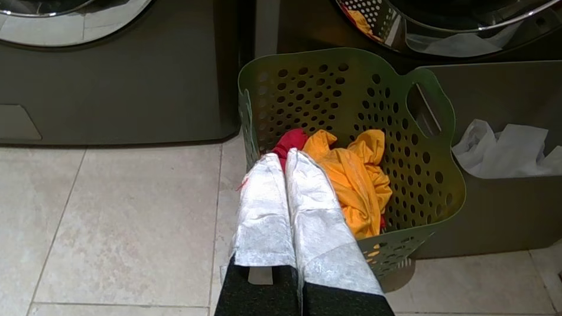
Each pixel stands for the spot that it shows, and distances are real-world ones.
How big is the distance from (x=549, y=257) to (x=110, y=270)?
939mm

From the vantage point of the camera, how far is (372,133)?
0.742 m

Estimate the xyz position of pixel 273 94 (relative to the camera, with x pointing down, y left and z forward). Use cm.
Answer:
(-12.3, 1.6, 75.5)

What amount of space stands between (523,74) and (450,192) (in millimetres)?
375

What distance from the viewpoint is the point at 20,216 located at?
2.583ft

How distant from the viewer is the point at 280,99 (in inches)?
30.30

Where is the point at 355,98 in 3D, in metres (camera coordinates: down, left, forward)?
(-0.118, -0.147, 0.790)

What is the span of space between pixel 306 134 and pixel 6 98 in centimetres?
65.3

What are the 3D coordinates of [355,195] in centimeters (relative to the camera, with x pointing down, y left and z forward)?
(6.7, -13.1, 69.1)

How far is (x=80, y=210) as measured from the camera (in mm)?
808

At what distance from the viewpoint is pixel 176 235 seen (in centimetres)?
79.0

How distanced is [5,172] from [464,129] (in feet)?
3.486

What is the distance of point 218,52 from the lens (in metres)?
0.765

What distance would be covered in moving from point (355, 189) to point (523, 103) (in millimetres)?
434

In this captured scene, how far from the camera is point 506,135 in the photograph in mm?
839

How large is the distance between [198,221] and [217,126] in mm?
238

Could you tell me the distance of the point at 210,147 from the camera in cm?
95.9

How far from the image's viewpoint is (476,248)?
809mm
